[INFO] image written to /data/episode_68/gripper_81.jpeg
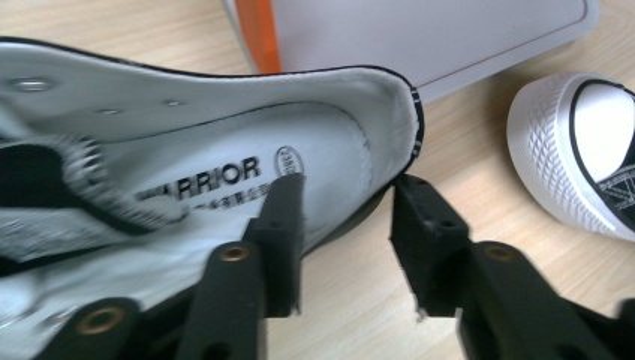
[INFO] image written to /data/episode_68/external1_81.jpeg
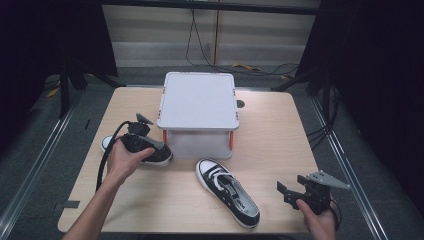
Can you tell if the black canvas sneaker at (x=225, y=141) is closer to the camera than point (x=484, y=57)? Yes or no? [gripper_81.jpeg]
Yes

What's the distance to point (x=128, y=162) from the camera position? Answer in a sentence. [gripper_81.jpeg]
The z-distance from the camera to point (x=128, y=162) is 117mm.

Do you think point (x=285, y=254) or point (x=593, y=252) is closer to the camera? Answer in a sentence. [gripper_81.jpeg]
Of point (x=285, y=254) and point (x=593, y=252), the camera is closer to point (x=285, y=254).

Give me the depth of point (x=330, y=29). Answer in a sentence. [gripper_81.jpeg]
The camera sees point (x=330, y=29) at a depth of 180mm.

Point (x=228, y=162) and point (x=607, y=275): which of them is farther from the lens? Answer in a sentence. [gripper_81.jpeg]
Between point (x=607, y=275) and point (x=228, y=162), the one that lies farther from the camera is point (x=607, y=275).

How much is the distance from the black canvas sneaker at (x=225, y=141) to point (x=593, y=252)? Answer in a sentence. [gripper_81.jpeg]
Measured point to point, the black canvas sneaker at (x=225, y=141) and point (x=593, y=252) are 255mm apart.

